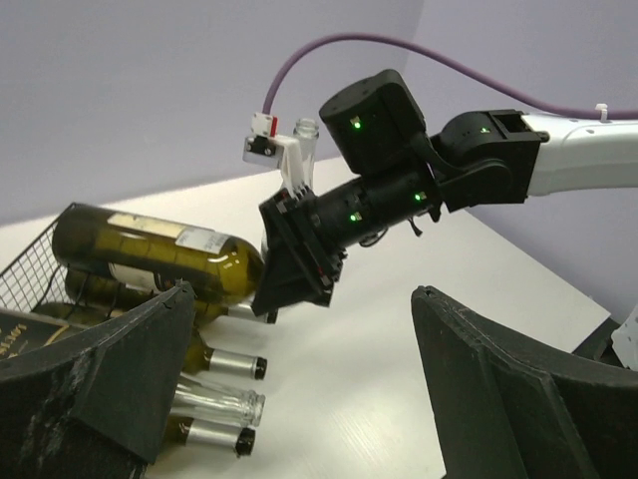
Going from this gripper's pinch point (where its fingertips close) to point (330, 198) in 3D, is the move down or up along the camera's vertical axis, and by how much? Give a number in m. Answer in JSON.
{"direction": "up", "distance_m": 0.061}

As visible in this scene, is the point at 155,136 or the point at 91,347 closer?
the point at 91,347

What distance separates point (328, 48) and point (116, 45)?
0.431 meters

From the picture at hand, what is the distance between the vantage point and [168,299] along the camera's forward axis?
128 mm

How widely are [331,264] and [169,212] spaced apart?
0.524 metres

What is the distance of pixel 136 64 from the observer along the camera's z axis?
2.125 ft

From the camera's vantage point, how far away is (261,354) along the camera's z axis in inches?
22.40

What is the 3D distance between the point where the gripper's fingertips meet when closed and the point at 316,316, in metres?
0.500

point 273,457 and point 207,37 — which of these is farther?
point 207,37

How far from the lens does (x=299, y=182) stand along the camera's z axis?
368 mm

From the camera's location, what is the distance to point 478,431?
0.089 metres

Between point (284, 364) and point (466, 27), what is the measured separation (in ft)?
2.702

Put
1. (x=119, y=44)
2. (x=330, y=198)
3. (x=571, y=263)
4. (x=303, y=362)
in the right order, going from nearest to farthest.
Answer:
(x=330, y=198) < (x=303, y=362) < (x=119, y=44) < (x=571, y=263)

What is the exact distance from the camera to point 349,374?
1.865 feet

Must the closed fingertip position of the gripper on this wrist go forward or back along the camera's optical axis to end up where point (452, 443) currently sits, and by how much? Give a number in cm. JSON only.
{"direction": "back", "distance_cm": 4.2}

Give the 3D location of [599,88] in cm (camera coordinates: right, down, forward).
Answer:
(51.1, -28.7, 71.0)

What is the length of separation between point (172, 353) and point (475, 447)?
9.5cm

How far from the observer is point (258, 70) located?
2.579 feet

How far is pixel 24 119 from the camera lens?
1.975 feet

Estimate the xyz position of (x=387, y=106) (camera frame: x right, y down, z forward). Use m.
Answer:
(0.050, -0.106, 0.299)

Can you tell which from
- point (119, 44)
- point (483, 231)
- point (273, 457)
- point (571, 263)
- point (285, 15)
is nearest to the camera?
point (273, 457)

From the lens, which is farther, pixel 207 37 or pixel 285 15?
pixel 285 15

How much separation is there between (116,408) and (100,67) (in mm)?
687

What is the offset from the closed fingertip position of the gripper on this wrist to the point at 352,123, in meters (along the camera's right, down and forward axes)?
(0.030, -0.113, 0.156)

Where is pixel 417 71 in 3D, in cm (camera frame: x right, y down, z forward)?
(24.7, -44.7, 100.5)

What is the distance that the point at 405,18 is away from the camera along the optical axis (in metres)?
0.925

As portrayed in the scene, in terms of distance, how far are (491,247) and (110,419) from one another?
0.890 metres
